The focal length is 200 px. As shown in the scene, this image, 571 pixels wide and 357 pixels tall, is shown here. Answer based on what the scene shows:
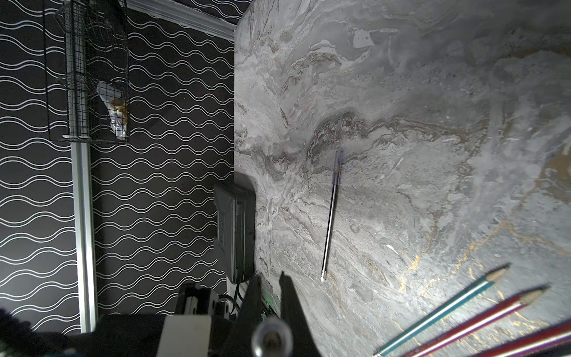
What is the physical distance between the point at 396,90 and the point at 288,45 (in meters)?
0.256

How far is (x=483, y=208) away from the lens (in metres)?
0.170

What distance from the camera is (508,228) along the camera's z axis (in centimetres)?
15.8

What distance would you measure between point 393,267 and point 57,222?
724mm

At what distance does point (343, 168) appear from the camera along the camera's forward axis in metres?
0.291

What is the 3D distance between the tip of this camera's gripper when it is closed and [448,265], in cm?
19.2

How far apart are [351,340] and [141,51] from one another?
787 mm

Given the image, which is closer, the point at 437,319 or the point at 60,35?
the point at 437,319

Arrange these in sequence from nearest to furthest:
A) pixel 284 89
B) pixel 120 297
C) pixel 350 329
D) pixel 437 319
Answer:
pixel 437 319
pixel 350 329
pixel 284 89
pixel 120 297

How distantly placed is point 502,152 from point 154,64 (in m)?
0.743

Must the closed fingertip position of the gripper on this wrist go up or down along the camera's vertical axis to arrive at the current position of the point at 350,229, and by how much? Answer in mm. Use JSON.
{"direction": "down", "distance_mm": 22}

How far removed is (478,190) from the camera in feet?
0.567

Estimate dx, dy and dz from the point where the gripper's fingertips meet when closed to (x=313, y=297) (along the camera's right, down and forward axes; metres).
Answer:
(0.064, 0.152, 0.257)

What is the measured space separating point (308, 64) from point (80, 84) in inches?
21.38

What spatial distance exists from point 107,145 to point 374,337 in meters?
0.697

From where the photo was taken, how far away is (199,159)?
66.6 cm

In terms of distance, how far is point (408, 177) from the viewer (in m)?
0.219

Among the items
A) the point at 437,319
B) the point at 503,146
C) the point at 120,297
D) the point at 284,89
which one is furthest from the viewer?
the point at 120,297

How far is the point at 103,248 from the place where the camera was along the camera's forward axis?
546 millimetres

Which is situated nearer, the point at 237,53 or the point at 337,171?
the point at 337,171

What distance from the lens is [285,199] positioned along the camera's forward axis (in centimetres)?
41.7

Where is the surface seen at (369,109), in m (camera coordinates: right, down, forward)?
(0.119, -0.077, 0.256)

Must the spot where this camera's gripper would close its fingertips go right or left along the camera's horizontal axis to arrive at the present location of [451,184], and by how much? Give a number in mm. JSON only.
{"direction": "right", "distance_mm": 165}

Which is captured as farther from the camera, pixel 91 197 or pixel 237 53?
pixel 237 53

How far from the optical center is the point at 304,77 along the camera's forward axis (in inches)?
14.15

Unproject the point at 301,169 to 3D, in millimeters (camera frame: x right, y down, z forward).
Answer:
(46, -9, 373)

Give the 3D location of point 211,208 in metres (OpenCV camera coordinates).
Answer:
(-0.226, 0.109, 0.697)
